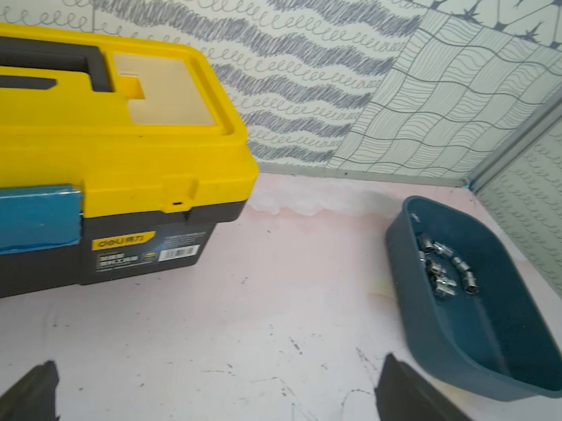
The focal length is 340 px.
Which has the larger distance to the camera, the surface at x=337, y=350 or the surface at x=105, y=95?
Answer:
The farther one is the surface at x=337, y=350.
What's the distance to the surface at x=419, y=72 from the camera position (meters)? No need to be exact.
Answer:
About 0.56 metres.
Distance of the surface at x=262, y=153 from the lens (meters)? No need to be exact.
Answer:
I'd say 0.58 metres.
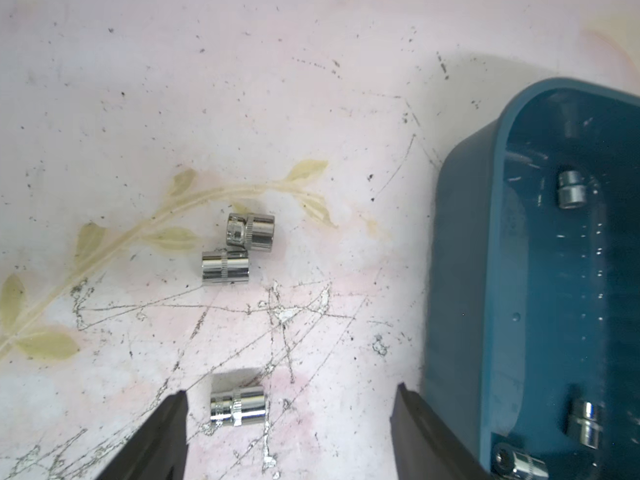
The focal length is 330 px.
Which has the larger distance to the camera, the surface at x=542, y=408 or the surface at x=174, y=244?
Answer:
The farther one is the surface at x=542, y=408.
What's the distance to the surface at x=391, y=93 from the camera position (meters)? No need to be exact.
Answer:
About 0.23 metres.
Distance of the surface at x=361, y=22 from the lens (meters)? No need to be exact.
Answer:
I'd say 0.22 metres.
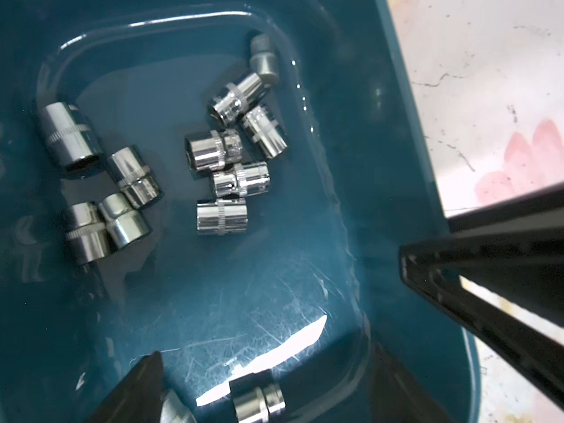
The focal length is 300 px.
Which has the larger distance to the camera, the surface at x=328, y=190 or the surface at x=118, y=265?
Answer:
The farther one is the surface at x=328, y=190.
What's the distance to the surface at x=415, y=28 from the camera position (meters)? No need to be exact.
Answer:
About 0.21 metres.
Distance of the surface at x=18, y=261 from the lens (meters)? No need to be exact.
Answer:
I'd say 0.10 metres.
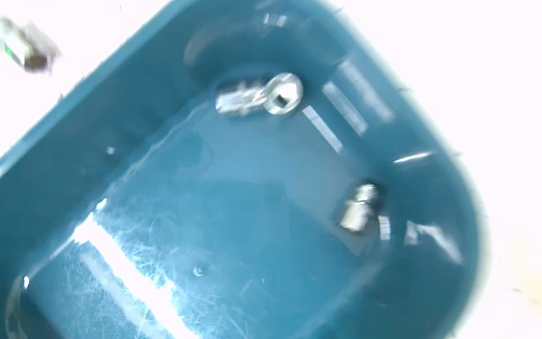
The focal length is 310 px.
Which has the larger distance to the camera, the surface at x=105, y=67 or the surface at x=448, y=4?
Answer:
The farther one is the surface at x=448, y=4.
What's the distance to the surface at x=8, y=300 from the camera position (meters)? No need to be exact.
Answer:
About 0.18 metres.
Distance of the surface at x=140, y=171 from the lens (meters)? No need to be exact.
Answer:
I'd say 0.19 metres.
